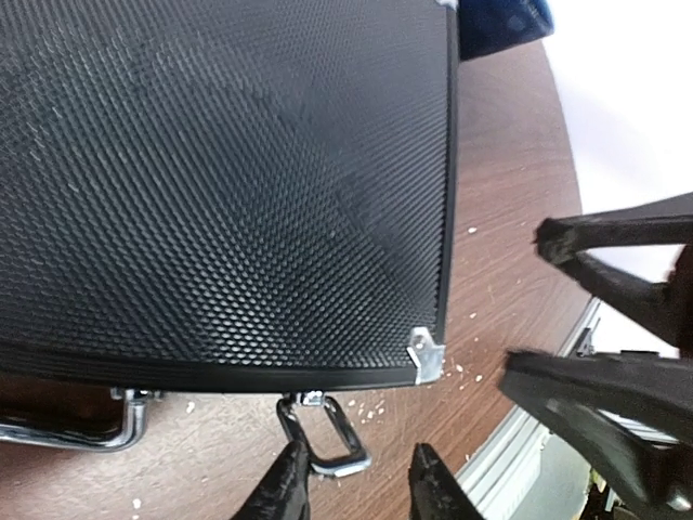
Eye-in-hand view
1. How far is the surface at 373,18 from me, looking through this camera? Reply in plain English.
Close to 11.7 centimeters.
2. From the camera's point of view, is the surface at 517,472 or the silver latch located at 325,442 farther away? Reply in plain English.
That would be the surface at 517,472.
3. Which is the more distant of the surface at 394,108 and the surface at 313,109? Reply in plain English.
The more distant is the surface at 394,108.
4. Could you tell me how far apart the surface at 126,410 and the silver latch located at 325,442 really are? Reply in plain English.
Just about 10.6 centimeters.
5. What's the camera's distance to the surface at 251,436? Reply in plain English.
14.8 centimeters or so.
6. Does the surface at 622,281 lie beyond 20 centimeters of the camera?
Nope
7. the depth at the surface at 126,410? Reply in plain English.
It's about 9.9 centimeters away.
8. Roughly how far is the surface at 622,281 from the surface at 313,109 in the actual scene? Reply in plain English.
Best guess: 12.3 centimeters.
